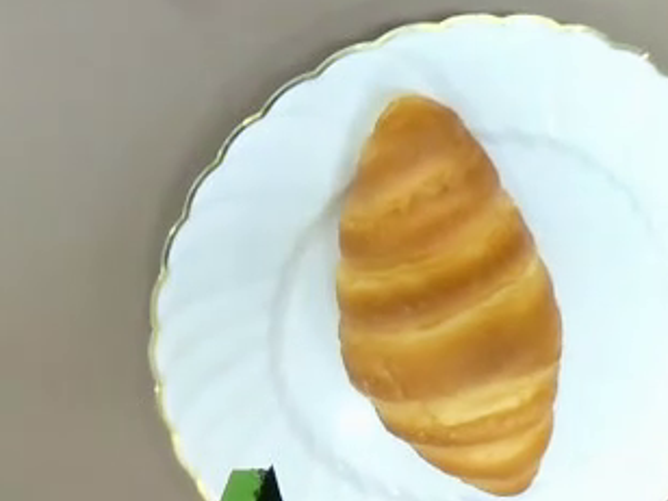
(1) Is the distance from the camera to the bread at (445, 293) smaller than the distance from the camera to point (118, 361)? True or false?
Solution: true
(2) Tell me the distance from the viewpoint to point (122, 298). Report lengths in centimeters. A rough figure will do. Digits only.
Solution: 26
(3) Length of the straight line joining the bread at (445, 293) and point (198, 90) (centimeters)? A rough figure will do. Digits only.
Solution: 10
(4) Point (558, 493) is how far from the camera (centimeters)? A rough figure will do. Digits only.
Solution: 29
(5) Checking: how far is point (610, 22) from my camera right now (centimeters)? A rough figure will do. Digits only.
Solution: 24
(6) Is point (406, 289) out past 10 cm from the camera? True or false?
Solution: true
